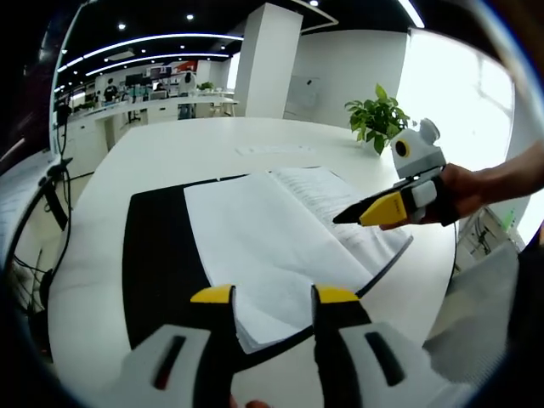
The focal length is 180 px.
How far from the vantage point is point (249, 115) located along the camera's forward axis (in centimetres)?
259.2

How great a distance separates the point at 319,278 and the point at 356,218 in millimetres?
93

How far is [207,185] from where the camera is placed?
325mm

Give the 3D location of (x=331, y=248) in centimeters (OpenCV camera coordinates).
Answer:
(8.2, 6.3, 23.8)

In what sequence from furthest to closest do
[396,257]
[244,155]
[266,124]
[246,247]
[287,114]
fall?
1. [287,114]
2. [266,124]
3. [244,155]
4. [396,257]
5. [246,247]

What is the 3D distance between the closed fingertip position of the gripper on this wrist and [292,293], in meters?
0.076

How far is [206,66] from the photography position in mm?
5086

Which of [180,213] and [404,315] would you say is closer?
[404,315]

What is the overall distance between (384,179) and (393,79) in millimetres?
2374

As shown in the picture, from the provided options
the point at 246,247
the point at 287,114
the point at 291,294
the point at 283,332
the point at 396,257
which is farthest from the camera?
the point at 287,114

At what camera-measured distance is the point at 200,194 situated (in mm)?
300

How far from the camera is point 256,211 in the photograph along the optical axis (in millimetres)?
284

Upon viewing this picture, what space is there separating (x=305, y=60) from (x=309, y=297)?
12.766ft

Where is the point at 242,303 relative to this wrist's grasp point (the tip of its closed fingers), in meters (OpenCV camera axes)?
(-0.036, 0.043, 0.047)

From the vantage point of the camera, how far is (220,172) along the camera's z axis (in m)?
0.379

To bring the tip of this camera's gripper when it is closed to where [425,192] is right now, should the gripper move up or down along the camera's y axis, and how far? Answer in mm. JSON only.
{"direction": "up", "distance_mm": 70}

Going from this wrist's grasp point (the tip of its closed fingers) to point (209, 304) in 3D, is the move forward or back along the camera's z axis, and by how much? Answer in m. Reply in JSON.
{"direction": "back", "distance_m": 0.033}

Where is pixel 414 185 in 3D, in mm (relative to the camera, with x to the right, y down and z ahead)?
(148, -19, 145)

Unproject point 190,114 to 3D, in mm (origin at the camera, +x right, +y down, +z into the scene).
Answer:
(-2072, -2239, 3710)

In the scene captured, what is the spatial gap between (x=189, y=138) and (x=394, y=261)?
683mm

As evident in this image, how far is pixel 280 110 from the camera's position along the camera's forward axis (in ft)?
9.236

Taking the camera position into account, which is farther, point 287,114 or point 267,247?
point 287,114

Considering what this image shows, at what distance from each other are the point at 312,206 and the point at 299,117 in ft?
11.191

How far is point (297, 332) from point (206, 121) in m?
0.943

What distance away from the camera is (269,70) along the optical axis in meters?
2.225

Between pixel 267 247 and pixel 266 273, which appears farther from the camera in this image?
pixel 267 247

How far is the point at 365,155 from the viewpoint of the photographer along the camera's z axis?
0.766 metres
